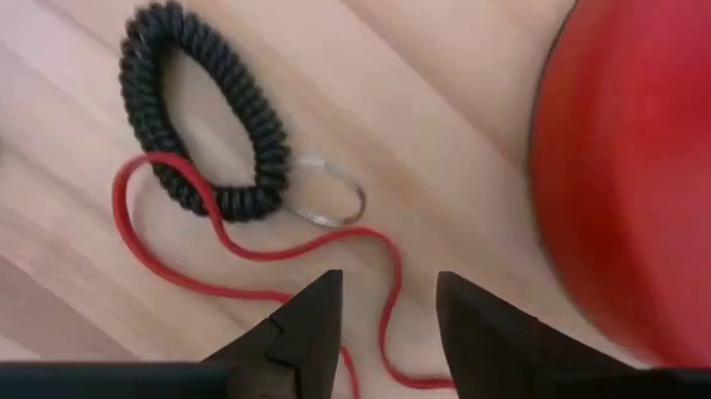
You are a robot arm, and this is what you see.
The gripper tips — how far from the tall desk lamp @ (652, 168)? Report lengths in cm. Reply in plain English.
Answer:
Looks like 6.7 centimetres.
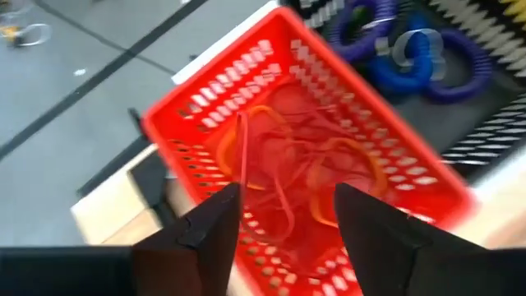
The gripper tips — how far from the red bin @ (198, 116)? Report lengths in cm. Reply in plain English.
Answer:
Looks like 10.6 centimetres.
